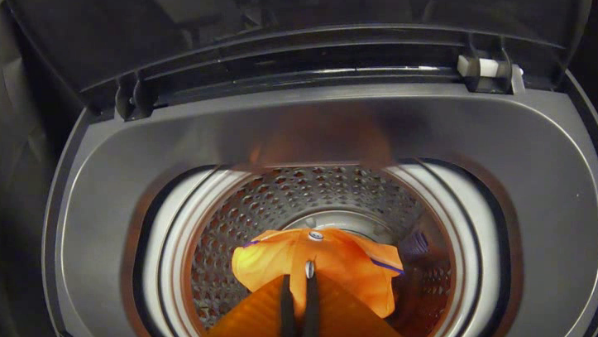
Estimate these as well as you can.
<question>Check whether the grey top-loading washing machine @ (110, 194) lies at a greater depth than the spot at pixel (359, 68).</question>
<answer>Yep.</answer>
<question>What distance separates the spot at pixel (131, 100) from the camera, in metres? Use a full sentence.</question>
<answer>In camera coordinates, the spot at pixel (131, 100) has a depth of 0.136 metres.</answer>
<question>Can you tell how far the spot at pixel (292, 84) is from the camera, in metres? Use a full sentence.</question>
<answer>The z-distance from the camera to the spot at pixel (292, 84) is 0.123 metres.</answer>
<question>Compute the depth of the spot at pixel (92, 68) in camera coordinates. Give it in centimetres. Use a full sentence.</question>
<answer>From where the picture was taken, the spot at pixel (92, 68) is about 12.3 centimetres away.</answer>
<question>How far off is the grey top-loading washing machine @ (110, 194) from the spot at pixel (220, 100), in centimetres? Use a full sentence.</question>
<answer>A string stretched from the spot at pixel (220, 100) to the grey top-loading washing machine @ (110, 194) would measure 10.3 centimetres.</answer>
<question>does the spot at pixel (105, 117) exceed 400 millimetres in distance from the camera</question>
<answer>Nope.</answer>
